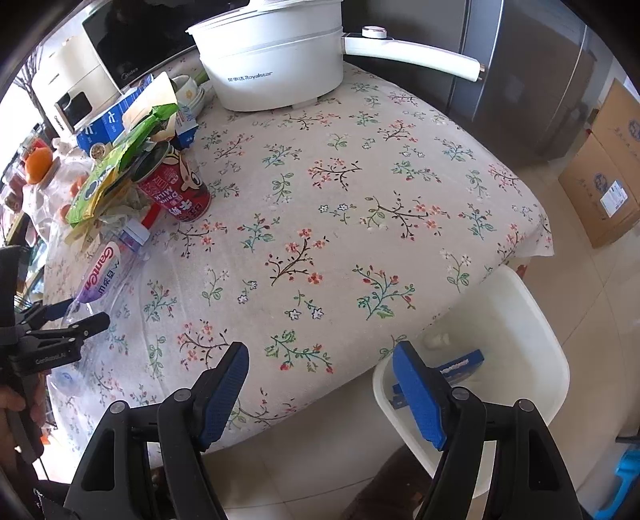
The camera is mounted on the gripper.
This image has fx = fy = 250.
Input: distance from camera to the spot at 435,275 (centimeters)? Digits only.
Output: 19.1
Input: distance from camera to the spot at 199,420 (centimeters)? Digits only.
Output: 6.2
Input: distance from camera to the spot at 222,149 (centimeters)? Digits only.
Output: 28.2
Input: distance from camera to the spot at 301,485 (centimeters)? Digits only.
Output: 38.9
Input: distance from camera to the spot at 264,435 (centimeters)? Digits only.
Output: 43.2
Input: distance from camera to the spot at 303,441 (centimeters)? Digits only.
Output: 42.2
